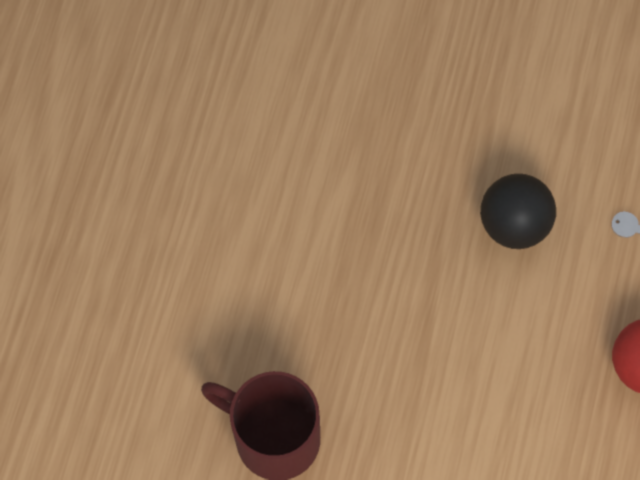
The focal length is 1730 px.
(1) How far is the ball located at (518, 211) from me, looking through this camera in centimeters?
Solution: 158
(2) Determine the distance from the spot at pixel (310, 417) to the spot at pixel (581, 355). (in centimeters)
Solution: 26
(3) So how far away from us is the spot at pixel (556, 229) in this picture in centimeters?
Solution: 164
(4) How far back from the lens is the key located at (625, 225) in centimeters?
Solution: 164
